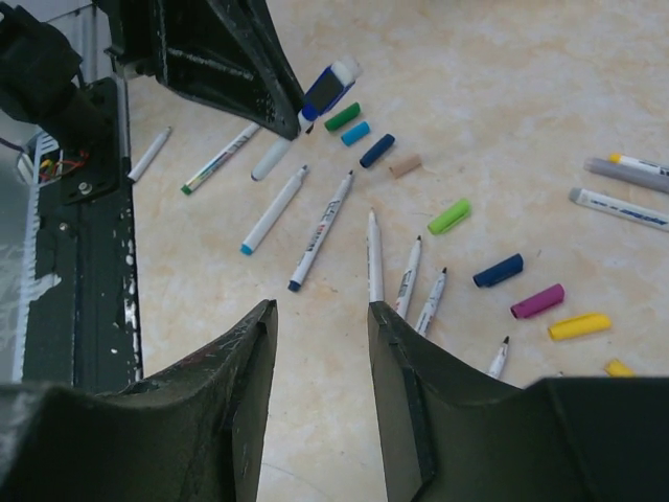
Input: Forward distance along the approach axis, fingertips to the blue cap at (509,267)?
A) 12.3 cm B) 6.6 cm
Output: A
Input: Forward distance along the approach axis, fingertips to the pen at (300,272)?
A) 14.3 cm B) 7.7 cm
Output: A
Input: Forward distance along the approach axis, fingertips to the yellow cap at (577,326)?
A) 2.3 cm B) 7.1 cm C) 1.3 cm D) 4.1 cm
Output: B
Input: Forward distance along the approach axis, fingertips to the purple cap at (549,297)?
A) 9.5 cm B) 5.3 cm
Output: A
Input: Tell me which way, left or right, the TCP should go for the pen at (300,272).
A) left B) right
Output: A
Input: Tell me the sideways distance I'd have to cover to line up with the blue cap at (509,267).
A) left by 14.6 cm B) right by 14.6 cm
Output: B
